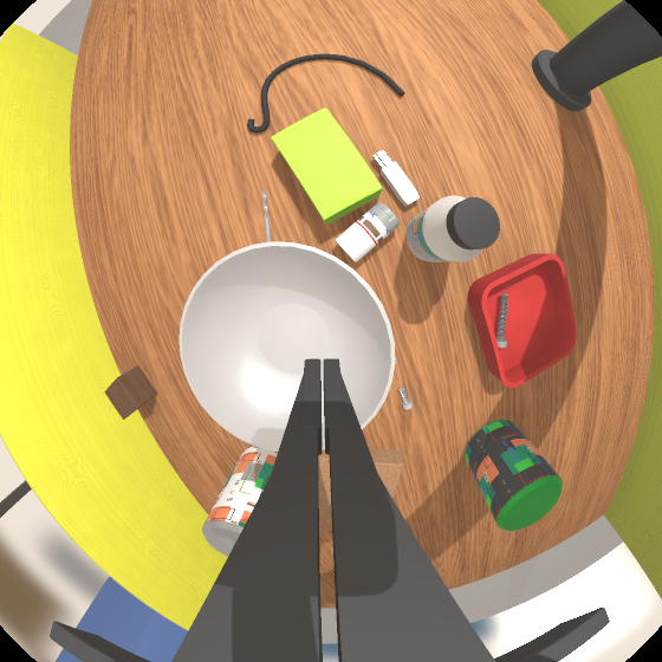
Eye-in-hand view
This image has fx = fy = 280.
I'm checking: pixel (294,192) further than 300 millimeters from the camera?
No

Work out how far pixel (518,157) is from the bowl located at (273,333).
308 millimeters

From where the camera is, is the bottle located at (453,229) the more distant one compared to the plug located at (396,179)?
No

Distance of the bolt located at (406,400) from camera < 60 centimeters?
Yes

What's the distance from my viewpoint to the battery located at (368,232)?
205 millimeters

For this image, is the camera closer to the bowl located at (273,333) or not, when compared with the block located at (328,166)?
No

